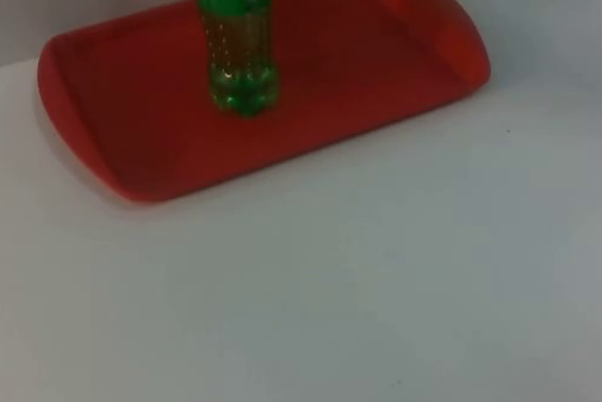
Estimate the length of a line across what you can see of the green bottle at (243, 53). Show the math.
Physical size ≈ 5.1 cm
Edges: (209, 57), (270, 51)
Size in the image = √((270 − 209)² + (57 − 51)²) = 61 px
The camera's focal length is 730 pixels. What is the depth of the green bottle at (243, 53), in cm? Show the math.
Depth = focal length × physical size ÷ size in the image = 730 × 5.1 ÷ 61 = 61.0 cm
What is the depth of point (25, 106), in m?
0.65
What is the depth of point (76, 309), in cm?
50.7
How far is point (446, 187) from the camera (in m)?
0.58
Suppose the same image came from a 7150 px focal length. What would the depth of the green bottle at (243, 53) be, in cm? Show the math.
Depth = focal length × physical size ÷ size in the image = 7150 × 5.1 ÷ 61 = 597.8 cm
